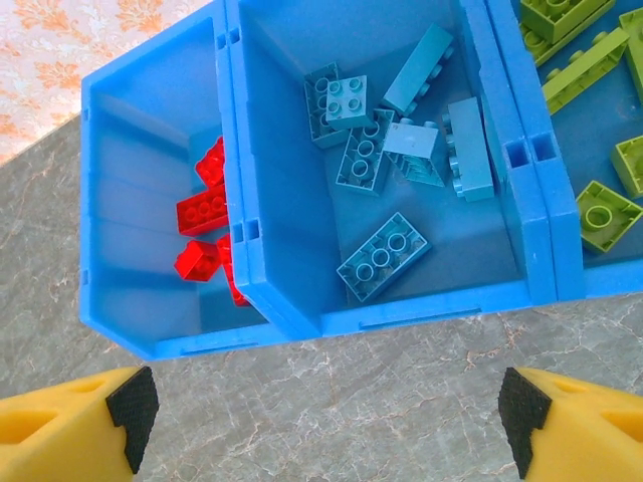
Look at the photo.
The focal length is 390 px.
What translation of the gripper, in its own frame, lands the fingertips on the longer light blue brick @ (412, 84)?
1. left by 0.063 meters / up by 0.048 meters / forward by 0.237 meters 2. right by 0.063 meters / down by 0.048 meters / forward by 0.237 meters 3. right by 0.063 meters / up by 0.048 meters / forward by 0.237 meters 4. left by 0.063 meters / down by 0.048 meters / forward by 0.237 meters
3.
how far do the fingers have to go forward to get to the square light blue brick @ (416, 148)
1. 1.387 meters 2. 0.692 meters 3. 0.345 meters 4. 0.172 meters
4.
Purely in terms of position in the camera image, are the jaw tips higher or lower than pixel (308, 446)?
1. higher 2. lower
1.
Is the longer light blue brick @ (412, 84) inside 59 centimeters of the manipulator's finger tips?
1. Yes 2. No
1.
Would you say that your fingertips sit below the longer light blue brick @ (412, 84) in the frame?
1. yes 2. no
1.
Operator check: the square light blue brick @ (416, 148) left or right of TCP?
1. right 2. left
1.
